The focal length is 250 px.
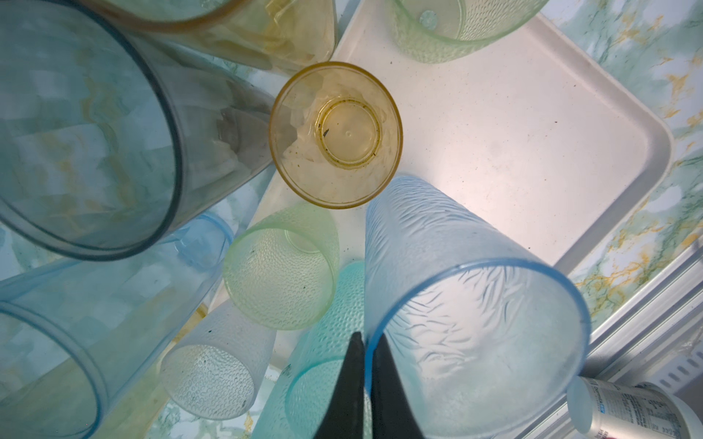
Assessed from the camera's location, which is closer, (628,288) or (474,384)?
(474,384)

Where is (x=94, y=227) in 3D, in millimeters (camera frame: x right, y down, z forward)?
(-109, 9, 98)

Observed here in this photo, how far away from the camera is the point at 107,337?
119 mm

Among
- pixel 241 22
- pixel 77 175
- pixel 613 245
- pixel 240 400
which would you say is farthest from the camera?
pixel 613 245

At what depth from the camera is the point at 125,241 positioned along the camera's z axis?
0.094 meters

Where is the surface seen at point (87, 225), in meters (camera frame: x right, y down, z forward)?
(-0.112, 0.008, 0.098)

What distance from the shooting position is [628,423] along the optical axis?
0.225m

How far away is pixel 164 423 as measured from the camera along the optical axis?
0.324m

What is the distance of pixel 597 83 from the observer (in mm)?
187

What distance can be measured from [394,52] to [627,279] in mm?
299

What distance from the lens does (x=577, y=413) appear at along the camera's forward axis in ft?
0.842

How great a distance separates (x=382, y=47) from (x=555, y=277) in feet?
0.595

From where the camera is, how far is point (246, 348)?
0.614ft

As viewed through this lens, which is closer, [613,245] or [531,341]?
[531,341]

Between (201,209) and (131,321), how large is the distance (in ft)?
0.274

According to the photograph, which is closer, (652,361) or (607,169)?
(607,169)

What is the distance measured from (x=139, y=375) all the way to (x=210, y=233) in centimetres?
11.5

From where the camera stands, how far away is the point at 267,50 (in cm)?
10.1

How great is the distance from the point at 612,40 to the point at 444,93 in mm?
129

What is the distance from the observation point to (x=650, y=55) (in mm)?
187

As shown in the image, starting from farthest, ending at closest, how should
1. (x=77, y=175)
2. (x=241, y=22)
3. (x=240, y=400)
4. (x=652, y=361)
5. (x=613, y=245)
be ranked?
1. (x=652, y=361)
2. (x=613, y=245)
3. (x=240, y=400)
4. (x=77, y=175)
5. (x=241, y=22)

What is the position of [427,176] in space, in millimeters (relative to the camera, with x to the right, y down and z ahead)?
(53, -22, 215)

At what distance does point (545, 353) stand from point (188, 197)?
0.150 metres
